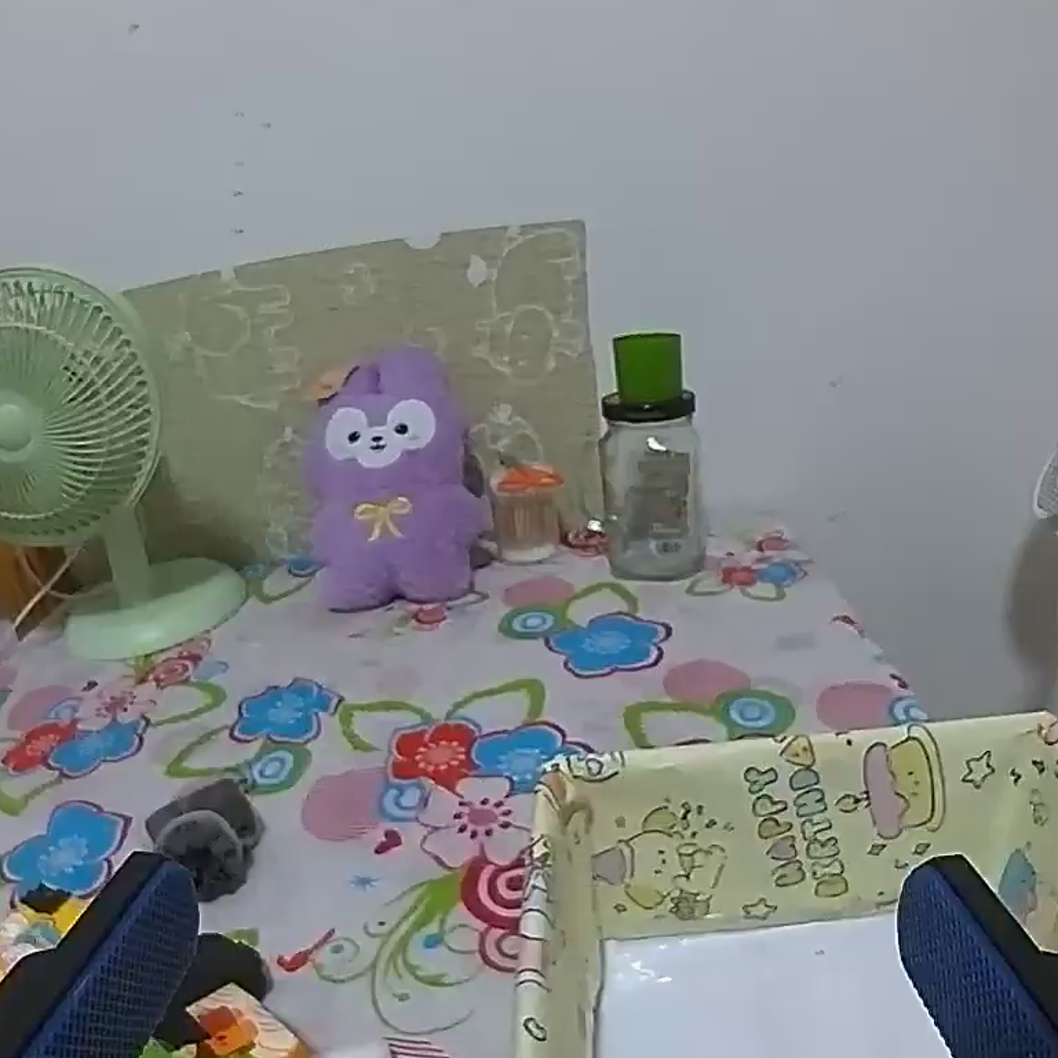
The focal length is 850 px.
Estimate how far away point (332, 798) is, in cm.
44.6
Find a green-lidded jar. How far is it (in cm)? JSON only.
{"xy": [648, 449], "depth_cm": 62.5}
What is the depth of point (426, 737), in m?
0.495
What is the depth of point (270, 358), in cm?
72.3
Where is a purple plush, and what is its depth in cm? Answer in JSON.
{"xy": [387, 449], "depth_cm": 66.0}
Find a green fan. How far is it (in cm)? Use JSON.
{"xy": [36, 412], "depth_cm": 50.5}
